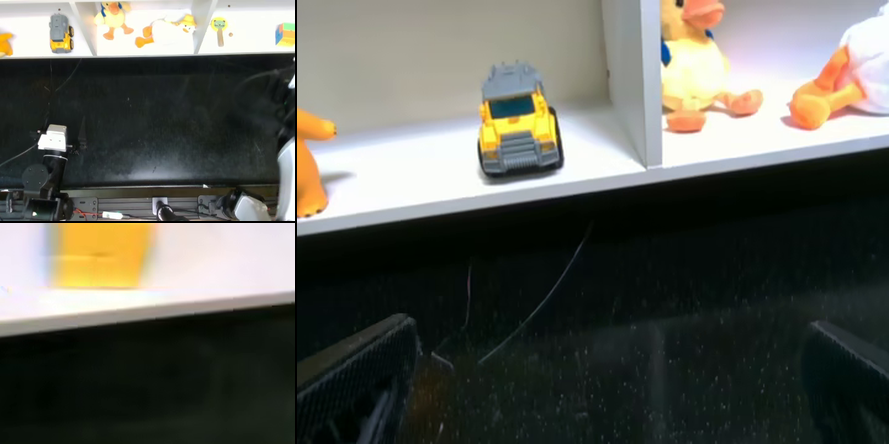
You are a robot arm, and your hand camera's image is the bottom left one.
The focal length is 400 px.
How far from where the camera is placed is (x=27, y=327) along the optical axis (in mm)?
212

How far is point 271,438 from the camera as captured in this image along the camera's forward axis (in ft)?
0.996

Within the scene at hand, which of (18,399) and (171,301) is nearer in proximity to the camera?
(171,301)

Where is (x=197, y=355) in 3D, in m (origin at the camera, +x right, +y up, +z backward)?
(0.041, -0.019, -0.334)

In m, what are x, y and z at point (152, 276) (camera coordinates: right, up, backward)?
(0.002, 0.034, -0.245)

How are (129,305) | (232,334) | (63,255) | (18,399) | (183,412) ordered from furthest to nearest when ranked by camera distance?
(232,334)
(183,412)
(18,399)
(129,305)
(63,255)

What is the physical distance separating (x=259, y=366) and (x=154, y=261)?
14.5cm

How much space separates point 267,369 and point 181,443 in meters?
0.107

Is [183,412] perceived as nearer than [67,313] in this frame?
No

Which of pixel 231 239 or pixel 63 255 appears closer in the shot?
pixel 63 255

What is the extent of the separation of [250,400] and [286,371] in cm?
4.8

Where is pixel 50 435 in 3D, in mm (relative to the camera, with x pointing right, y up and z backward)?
(-67, -70, -266)

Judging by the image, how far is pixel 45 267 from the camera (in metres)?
0.230

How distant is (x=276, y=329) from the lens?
371mm

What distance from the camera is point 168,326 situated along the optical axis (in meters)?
0.344

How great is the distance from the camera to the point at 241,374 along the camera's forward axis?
333 mm

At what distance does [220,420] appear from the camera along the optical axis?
30.3cm

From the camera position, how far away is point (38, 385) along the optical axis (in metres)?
0.286

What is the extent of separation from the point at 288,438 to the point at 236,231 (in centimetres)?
15.8

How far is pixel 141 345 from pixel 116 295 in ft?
0.335

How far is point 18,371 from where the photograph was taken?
28.8 cm

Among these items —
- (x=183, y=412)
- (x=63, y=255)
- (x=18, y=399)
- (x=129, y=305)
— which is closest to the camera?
(x=63, y=255)

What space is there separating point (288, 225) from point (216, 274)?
8.7 centimetres
